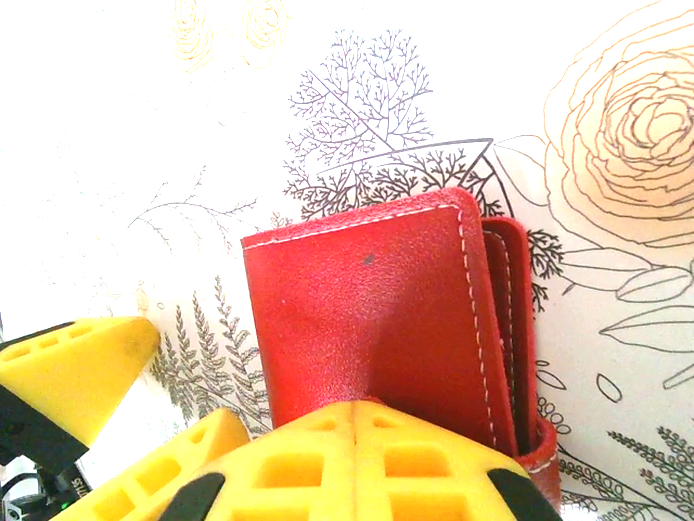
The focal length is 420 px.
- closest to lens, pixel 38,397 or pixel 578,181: pixel 578,181
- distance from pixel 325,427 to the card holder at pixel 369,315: 2.4 cm
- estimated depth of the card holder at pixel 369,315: 9.1 cm
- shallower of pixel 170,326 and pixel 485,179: pixel 485,179
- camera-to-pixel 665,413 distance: 7.3 cm
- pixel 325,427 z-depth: 8.0 cm
